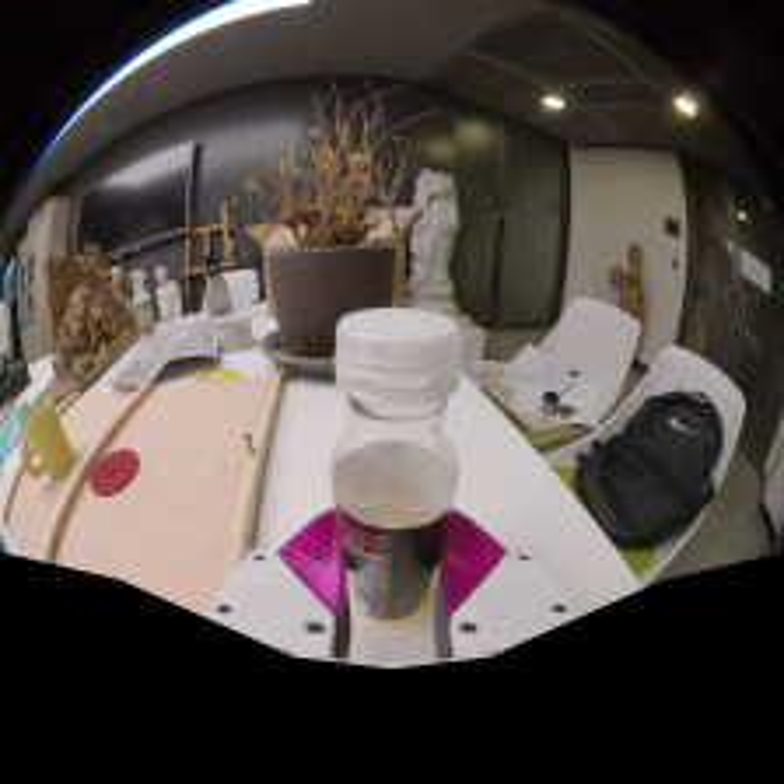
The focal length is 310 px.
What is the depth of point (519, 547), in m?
0.215
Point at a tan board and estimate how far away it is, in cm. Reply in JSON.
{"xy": [187, 519], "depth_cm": 21.6}
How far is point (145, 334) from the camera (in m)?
0.693
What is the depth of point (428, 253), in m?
2.127
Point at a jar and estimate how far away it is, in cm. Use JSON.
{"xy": [393, 467], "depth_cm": 9.3}
